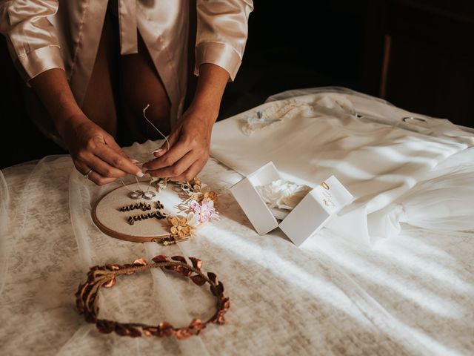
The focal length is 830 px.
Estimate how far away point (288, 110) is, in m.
1.495
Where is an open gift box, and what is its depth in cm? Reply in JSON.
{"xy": [295, 216], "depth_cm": 113.8}
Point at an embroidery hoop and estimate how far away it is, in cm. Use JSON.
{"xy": [144, 226], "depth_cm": 116.9}
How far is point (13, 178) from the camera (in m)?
1.317
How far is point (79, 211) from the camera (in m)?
1.214
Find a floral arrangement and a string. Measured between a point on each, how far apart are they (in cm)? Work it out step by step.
Floral arrangement: pixel (191, 211), depth: about 120.4 cm
String: pixel (167, 149), depth: about 120.3 cm
Gap across the image: about 9.6 cm
Depth gap = 120.4 - 120.3 = 0.1 cm
Total distance = sqrt(gap across the image^2 + depth gap^2) = sqrt(9.6^2 + 0.1^2) = 9.6 cm
